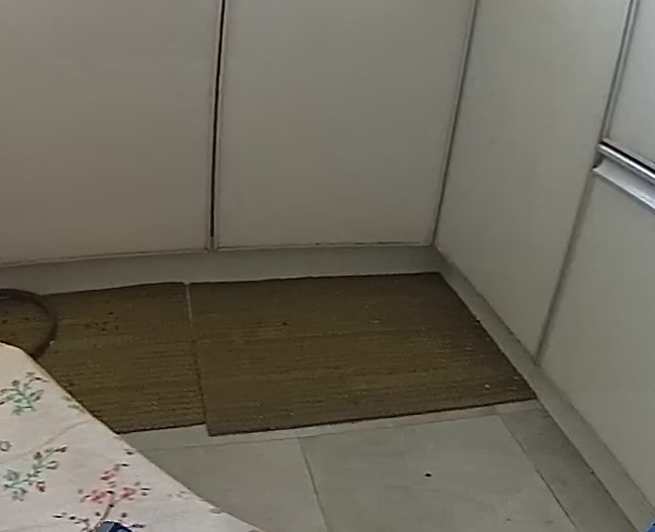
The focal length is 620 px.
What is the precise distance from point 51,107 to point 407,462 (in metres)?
0.718

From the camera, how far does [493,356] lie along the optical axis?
964 mm

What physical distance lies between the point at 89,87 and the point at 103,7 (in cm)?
12.1

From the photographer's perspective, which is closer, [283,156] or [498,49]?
[498,49]

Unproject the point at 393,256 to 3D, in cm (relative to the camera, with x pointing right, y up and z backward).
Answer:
(11.9, 1.7, -113.8)

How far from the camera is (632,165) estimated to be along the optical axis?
1.995ft

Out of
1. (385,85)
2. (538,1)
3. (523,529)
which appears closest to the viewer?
(523,529)

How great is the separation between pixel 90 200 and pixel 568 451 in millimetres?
806

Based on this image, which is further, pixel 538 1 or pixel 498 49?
pixel 498 49

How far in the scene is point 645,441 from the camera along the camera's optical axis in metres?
0.587

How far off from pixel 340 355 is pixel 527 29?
0.552m

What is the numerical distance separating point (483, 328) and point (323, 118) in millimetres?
441

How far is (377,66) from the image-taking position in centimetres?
95.3

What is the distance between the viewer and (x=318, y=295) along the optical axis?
1.085m

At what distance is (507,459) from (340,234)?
0.490 metres

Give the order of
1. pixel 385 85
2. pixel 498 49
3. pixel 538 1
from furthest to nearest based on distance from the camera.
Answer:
pixel 385 85
pixel 498 49
pixel 538 1

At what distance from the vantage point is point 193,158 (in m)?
0.953

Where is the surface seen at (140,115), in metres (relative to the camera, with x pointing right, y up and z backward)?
(-0.283, 0.232, -0.899)

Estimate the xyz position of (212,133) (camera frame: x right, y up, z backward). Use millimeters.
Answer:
(-179, 206, -941)

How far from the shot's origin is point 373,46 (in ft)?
3.067

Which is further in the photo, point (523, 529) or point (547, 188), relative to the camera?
point (547, 188)

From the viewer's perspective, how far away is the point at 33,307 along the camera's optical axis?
97.4 centimetres

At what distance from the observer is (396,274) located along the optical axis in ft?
3.813
